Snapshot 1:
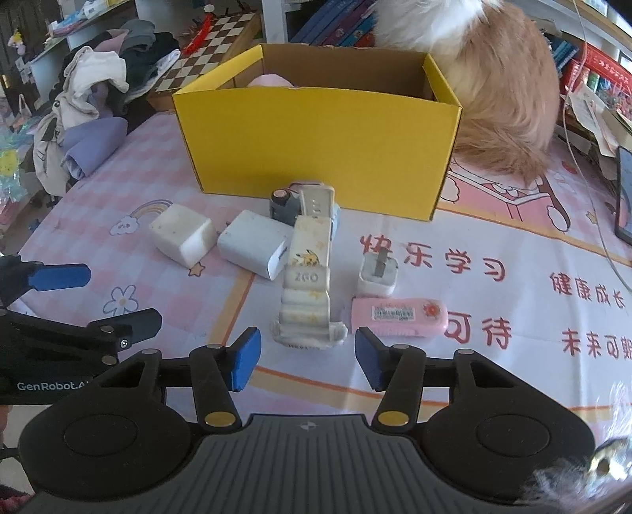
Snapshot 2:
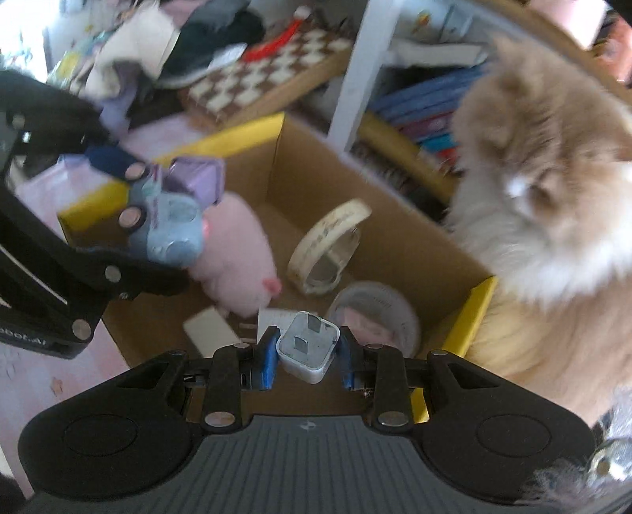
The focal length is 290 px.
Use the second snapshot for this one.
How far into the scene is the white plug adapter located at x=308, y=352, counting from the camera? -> 125 mm
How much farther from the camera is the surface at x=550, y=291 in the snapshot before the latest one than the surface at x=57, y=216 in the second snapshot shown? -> 62 mm
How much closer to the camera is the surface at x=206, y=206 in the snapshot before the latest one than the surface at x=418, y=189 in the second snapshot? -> 164 mm
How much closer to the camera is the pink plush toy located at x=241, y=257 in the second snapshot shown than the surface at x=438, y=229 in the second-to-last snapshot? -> 35 mm
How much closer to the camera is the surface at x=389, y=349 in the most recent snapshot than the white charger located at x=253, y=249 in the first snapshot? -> 117 mm
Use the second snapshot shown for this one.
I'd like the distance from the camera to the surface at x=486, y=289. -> 179 mm
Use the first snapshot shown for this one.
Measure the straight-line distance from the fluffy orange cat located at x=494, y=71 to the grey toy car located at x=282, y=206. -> 318 mm
